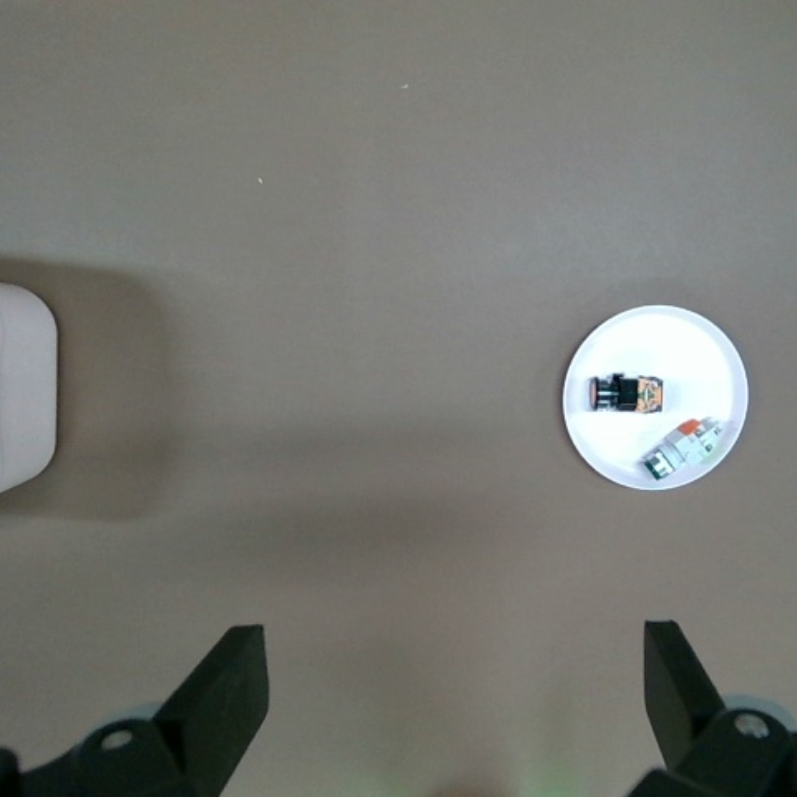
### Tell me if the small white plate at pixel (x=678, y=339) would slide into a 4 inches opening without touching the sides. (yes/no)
No

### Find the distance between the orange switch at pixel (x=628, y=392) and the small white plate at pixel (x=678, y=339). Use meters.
0.076 meters

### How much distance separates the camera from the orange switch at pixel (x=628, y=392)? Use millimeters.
628 millimeters

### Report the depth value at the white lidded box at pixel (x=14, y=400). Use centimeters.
55.8 centimeters

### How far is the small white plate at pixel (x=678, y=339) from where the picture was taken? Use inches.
25.2 inches

